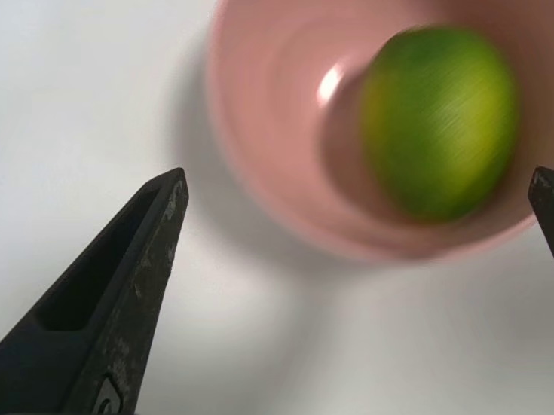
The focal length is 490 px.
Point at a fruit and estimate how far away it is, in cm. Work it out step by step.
Location: (440, 112)
Edges: (439, 27), (439, 221)
Size in the image = 221 - 27 = 194 px
True size ≈ 8.0 cm
Depth = focal length × true size / size in the image = 490 × 8.0 / 194 = 20.2 cm
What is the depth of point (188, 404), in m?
0.25
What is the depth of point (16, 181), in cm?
27.0
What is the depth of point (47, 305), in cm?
7.9
